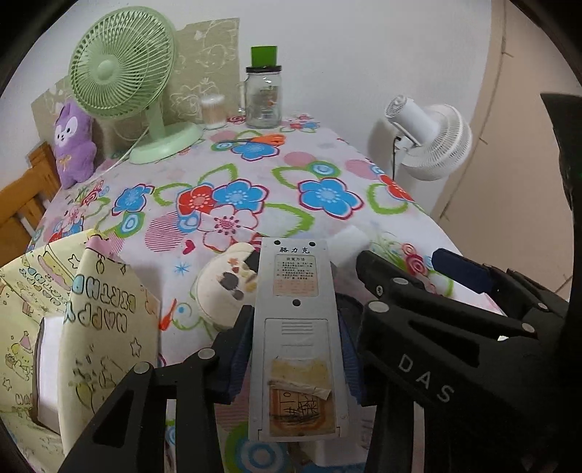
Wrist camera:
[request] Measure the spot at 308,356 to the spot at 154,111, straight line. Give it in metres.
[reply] 0.485 metres
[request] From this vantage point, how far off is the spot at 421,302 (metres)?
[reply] 0.077 metres
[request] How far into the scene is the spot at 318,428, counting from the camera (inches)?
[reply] 3.1 inches
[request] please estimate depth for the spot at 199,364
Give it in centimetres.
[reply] 7.0 centimetres
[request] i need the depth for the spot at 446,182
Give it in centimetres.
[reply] 97.6 centimetres
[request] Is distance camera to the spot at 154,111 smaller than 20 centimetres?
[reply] No
